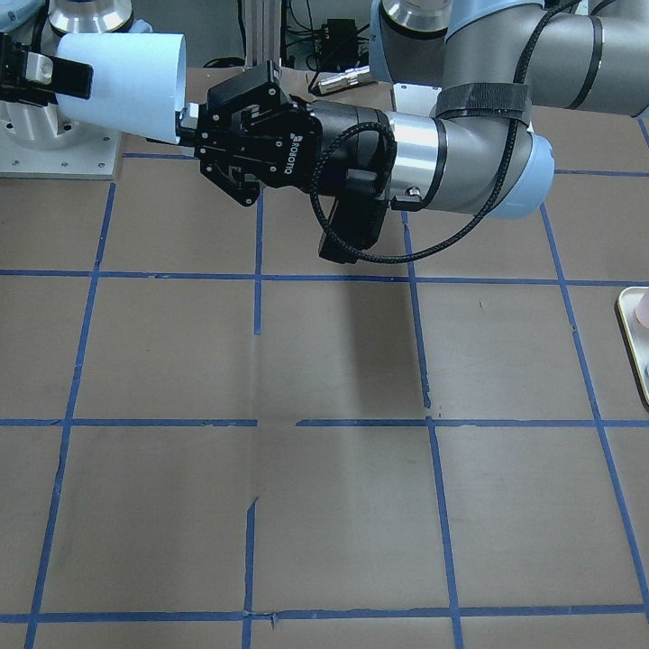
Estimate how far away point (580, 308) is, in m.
0.965
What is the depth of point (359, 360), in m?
0.904
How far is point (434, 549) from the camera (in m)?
0.778
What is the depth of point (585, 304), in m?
0.973
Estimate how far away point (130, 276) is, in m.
0.958
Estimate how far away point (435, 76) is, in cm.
97.2
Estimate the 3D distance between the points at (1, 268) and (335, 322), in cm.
51.2
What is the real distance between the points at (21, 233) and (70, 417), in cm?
33.3
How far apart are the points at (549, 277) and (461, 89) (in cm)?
55.2
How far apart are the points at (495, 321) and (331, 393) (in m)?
0.281
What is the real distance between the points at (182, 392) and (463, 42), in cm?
56.4
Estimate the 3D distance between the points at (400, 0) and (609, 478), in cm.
72.3
